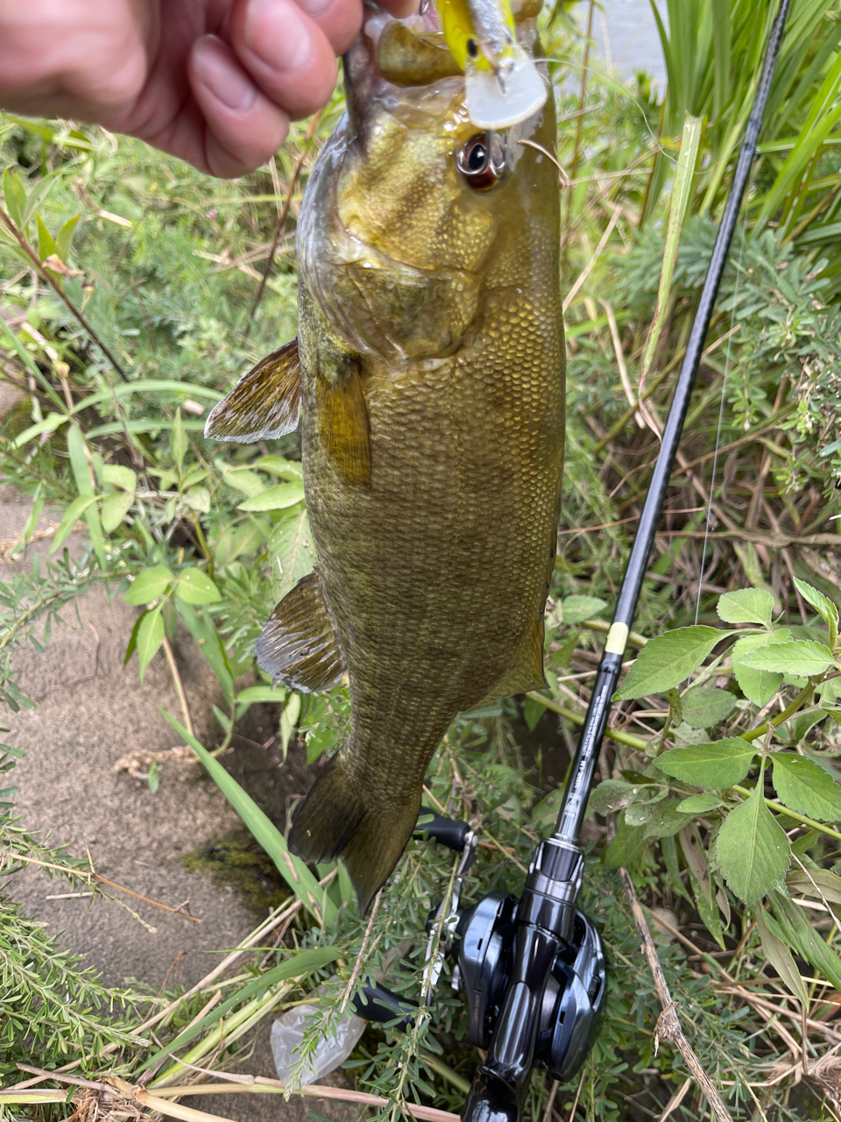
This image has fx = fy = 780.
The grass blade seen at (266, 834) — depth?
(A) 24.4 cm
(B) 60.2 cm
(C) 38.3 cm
(C) 38.3 cm
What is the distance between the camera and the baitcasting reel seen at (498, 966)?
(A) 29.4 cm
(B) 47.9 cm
(A) 29.4 cm
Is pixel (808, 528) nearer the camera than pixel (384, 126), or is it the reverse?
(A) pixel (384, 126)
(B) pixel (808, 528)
(A) pixel (384, 126)
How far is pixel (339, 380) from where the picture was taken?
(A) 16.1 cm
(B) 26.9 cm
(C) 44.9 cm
(B) 26.9 cm
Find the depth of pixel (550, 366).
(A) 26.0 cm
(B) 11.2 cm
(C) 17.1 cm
(A) 26.0 cm
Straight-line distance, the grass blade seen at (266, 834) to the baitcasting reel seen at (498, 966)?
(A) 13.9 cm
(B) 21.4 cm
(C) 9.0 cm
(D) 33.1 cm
(A) 13.9 cm
